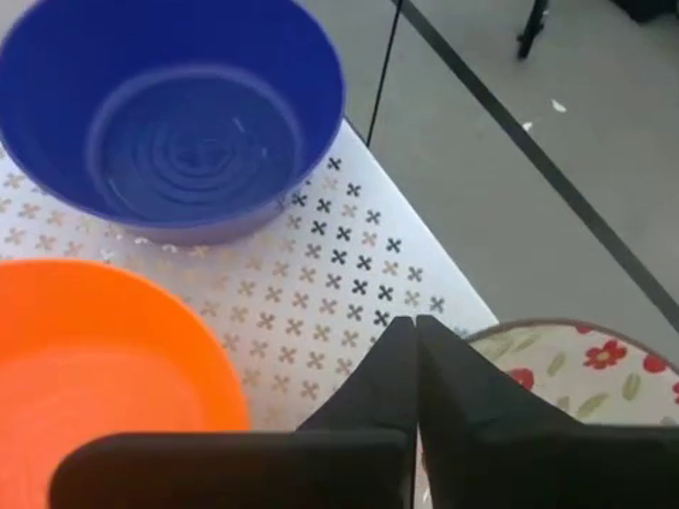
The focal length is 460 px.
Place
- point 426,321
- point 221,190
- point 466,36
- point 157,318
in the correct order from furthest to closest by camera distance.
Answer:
point 466,36 → point 221,190 → point 157,318 → point 426,321

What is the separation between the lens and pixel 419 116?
4.985 feet

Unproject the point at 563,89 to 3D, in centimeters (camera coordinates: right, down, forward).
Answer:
(82.6, -60.7, 164.0)

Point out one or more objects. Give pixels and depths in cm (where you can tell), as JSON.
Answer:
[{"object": "orange bowl", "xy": [57, 375], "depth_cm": 16.7}, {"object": "speckled bowl", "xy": [587, 371]}]

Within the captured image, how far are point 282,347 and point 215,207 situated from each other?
0.218ft

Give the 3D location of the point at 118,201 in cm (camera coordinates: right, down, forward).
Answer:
(-9.0, -2.2, 19.5)

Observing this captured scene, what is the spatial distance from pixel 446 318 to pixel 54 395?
0.484 feet

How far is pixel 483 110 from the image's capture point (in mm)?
1558

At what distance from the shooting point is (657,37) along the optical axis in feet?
5.947

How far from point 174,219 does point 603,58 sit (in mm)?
2035

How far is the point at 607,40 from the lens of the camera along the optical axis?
177.4 cm

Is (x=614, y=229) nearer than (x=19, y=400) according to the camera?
No

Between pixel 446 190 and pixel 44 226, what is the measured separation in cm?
131.7

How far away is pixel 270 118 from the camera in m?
0.218

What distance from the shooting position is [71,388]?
0.544 ft

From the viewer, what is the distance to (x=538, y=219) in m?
1.404

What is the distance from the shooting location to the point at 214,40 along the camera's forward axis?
0.212 meters

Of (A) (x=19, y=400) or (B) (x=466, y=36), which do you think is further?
(B) (x=466, y=36)
